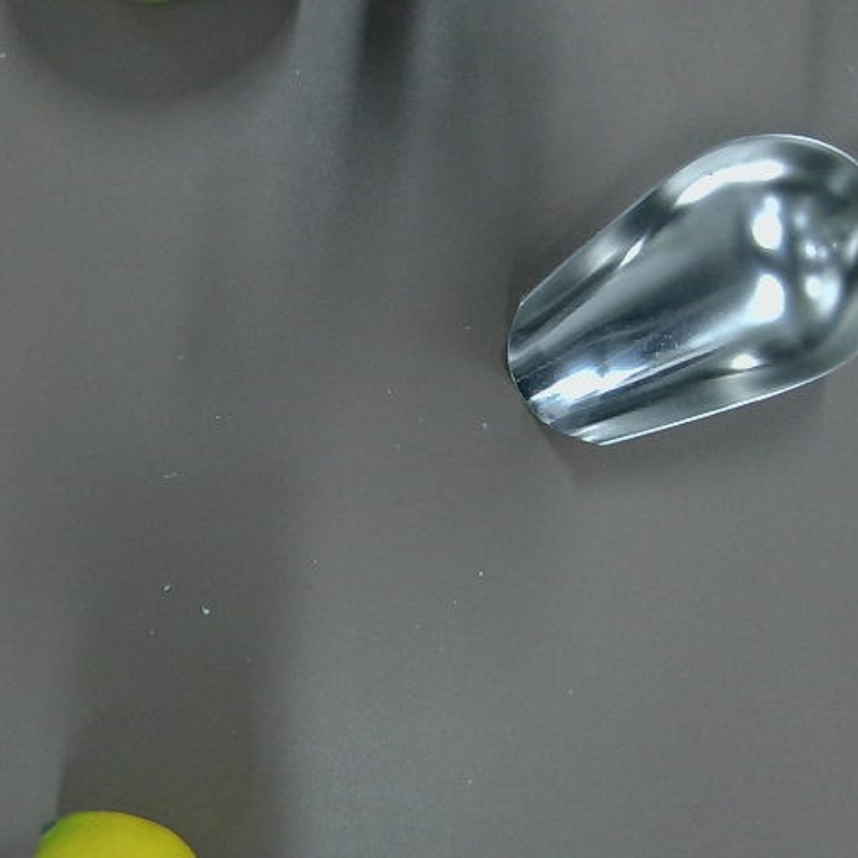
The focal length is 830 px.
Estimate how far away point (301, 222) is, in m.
0.362
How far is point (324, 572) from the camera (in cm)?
35.4
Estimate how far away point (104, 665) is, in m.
0.354
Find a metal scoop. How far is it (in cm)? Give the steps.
Location: (735, 286)
Endpoints: (663, 183), (748, 403)
Size in the image = sqrt((748 - 663)^2 + (403 - 183)^2) = 236 px
Real size ≈ 9.3 cm
Distance from the camera = focal length * real size / size in the image = 830 * 9.3 / 236 = 32.7 cm
